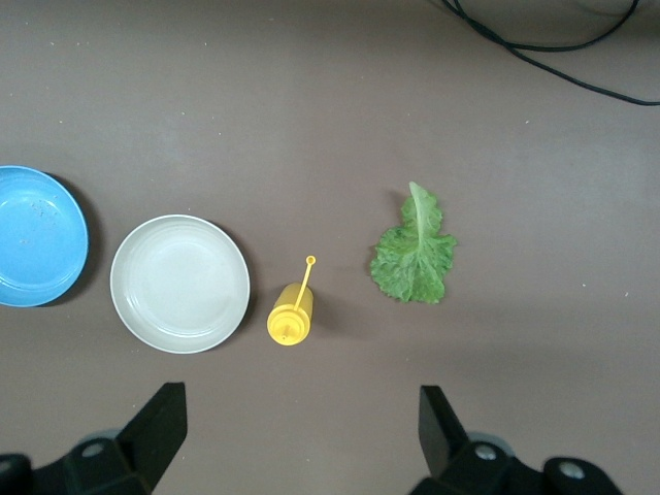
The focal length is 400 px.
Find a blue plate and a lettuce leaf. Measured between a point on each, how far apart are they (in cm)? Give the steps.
Blue plate: pixel (44, 241), depth ≈ 56.9 cm
Lettuce leaf: pixel (414, 260), depth ≈ 55.7 cm
Difference in the image plane ≈ 52.8 cm
Depth difference = 56.9 - 55.7 = 1.2 cm
Straight-line distance = sqrt(difference in the image plane^2 + depth difference^2) = sqrt(52.8^2 + 1.2^2) = 52.8 cm
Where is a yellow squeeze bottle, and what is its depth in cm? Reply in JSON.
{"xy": [290, 319], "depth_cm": 43.3}
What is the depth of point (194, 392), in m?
0.601
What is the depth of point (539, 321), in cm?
58.5
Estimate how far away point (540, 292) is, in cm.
58.0
